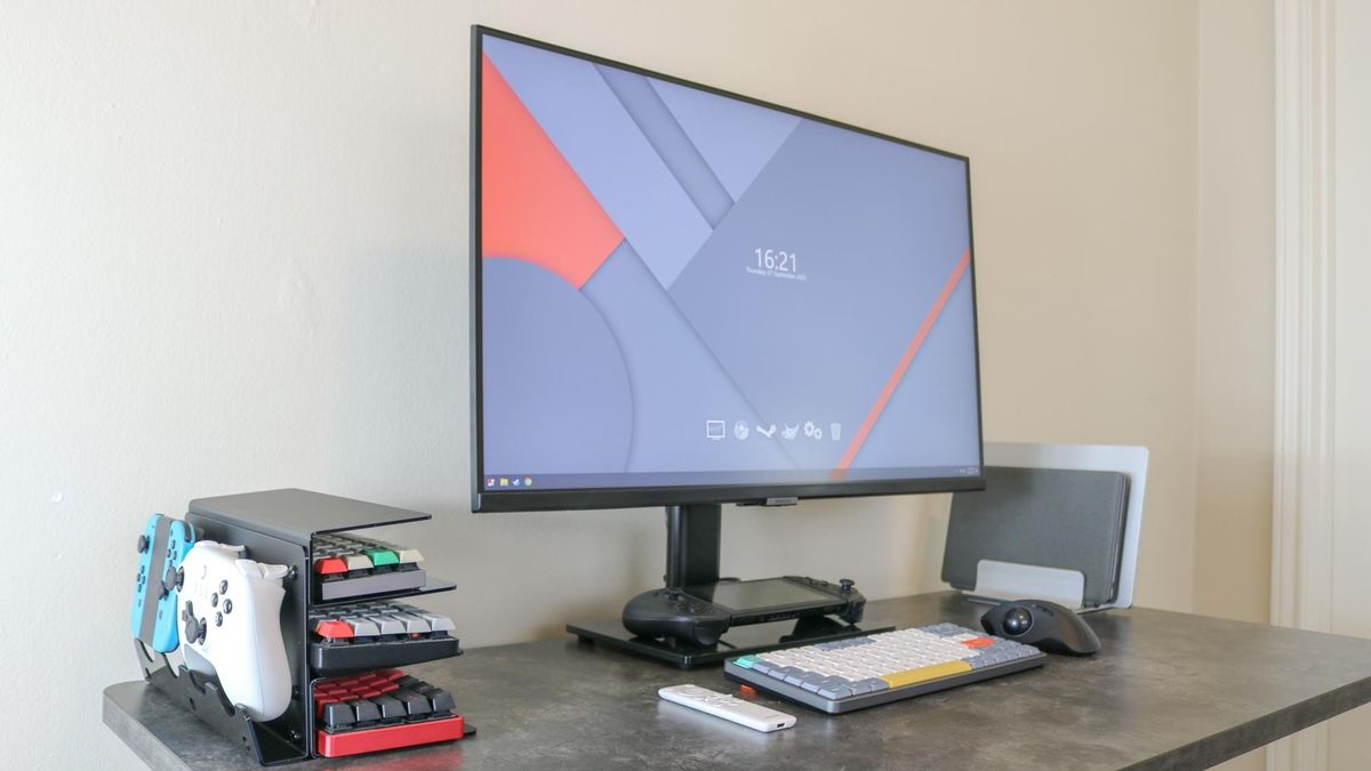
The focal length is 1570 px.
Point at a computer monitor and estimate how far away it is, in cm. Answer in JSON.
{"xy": [708, 295], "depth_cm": 163.1}
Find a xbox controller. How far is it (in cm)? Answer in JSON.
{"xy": [235, 626], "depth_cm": 120.8}
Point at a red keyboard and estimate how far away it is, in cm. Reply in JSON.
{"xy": [382, 714], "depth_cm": 124.1}
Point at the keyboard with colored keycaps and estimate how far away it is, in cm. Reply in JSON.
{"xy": [880, 667], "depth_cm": 144.7}
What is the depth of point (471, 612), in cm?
164.2
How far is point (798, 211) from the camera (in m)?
1.724
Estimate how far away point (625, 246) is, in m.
1.571
